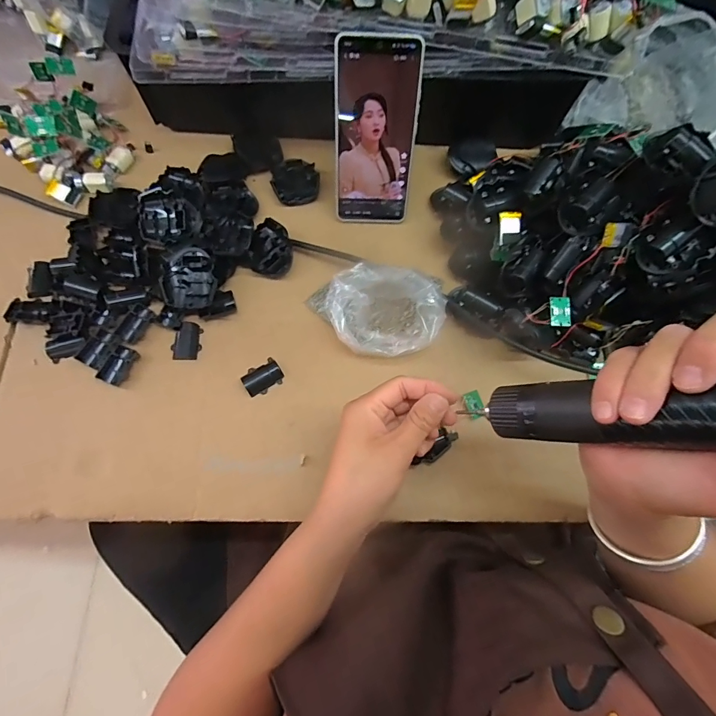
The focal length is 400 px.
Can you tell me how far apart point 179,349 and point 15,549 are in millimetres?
1061

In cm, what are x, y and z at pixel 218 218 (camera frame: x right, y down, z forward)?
(-14.8, -14.8, 42.5)

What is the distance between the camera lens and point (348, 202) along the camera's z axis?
439mm

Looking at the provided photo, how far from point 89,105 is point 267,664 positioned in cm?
58.2

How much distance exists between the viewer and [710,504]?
0.179 metres

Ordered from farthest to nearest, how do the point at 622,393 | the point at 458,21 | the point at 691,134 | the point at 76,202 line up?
the point at 76,202 > the point at 458,21 > the point at 691,134 > the point at 622,393

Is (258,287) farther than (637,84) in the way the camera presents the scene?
No

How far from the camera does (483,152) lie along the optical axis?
46.7 cm

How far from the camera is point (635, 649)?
0.734 ft

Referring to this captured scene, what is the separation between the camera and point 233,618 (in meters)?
0.289

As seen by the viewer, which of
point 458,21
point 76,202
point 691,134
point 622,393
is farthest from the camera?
point 76,202

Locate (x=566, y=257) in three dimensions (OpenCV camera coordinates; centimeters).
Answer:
(19.3, -9.3, 37.2)

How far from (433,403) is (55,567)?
1294 mm

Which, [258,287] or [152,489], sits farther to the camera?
[258,287]

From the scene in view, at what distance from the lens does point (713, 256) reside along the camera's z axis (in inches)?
13.03

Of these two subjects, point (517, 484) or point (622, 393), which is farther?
point (517, 484)

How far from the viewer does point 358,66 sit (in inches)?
14.14

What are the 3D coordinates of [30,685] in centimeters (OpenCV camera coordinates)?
(-84.7, 84.7, 104.2)

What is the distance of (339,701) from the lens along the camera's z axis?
0.757 feet

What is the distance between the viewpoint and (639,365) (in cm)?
18.9

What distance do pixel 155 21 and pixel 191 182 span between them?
0.142 meters

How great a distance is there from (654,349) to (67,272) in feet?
1.674
